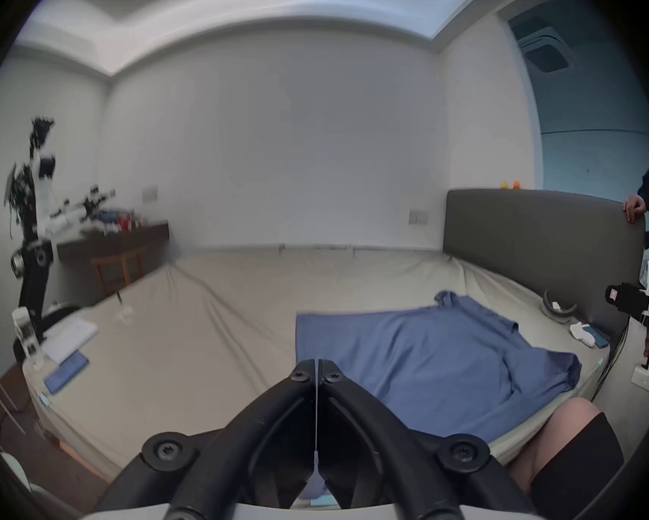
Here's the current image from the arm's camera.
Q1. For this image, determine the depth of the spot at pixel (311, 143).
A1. 4.5 feet

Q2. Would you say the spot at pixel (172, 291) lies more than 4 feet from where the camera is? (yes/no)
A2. no

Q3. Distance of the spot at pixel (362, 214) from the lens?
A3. 5.0 feet

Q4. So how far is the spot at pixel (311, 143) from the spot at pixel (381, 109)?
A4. 2.0 feet

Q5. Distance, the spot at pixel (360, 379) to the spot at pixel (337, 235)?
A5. 4.1 feet

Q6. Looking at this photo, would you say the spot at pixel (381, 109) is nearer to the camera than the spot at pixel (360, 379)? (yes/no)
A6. no

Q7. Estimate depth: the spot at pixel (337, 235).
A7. 5.1 feet

